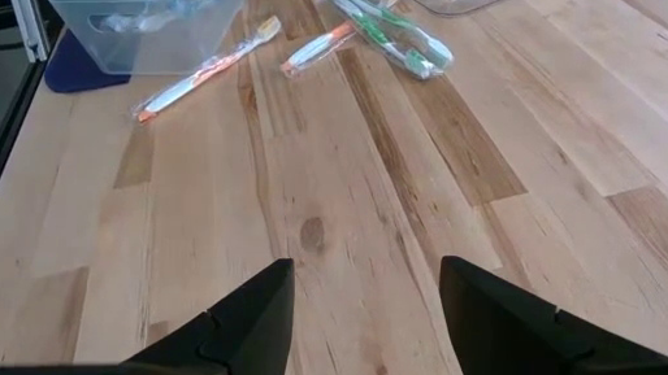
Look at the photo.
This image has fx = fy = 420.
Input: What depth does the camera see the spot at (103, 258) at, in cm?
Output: 29.2 cm
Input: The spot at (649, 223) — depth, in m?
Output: 0.265 m
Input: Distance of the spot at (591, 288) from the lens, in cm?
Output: 24.0 cm
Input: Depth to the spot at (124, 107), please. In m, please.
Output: 0.412 m
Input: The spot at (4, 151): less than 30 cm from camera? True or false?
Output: false
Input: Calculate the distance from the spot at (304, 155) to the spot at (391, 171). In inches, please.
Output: 2.8 in
